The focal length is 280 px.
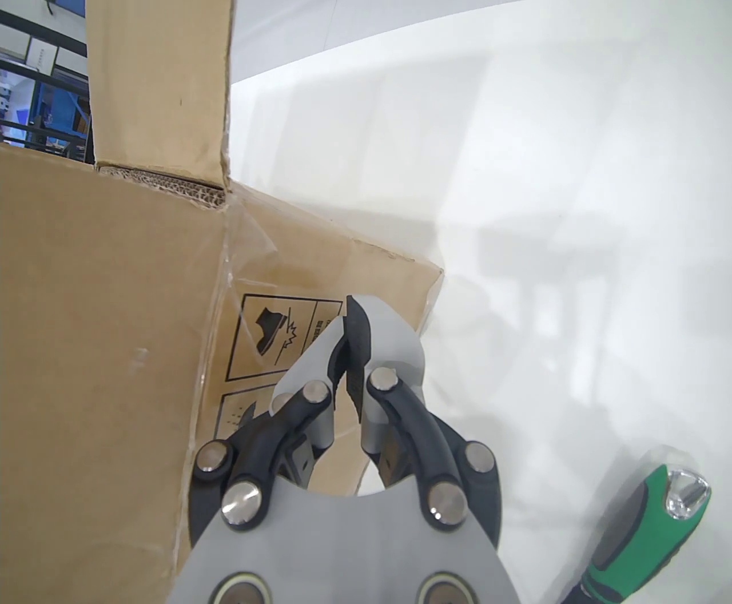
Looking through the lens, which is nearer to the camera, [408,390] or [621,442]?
[408,390]

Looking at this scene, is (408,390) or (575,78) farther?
(575,78)

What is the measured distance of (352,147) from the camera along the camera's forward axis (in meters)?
0.258

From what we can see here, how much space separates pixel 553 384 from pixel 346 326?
5.33 inches

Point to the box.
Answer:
[114,342]

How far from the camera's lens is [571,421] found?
157 millimetres

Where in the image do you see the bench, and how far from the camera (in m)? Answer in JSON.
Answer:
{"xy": [542, 229], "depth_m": 0.166}

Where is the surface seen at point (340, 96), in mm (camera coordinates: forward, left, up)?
(269, 24, 204)

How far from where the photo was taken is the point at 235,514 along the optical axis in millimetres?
53

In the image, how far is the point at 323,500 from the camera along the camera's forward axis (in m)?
0.058

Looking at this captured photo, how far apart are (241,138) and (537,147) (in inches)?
15.17

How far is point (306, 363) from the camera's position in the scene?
0.096 m

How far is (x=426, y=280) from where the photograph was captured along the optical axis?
0.612ft

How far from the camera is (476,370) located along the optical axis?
190 millimetres

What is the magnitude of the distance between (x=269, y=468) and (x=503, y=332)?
6.39 inches

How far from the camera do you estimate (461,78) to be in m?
0.196

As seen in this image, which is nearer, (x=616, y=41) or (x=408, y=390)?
(x=408, y=390)

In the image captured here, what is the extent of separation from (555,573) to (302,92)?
0.467m

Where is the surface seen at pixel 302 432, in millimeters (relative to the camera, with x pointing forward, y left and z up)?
(77, 17, -37)
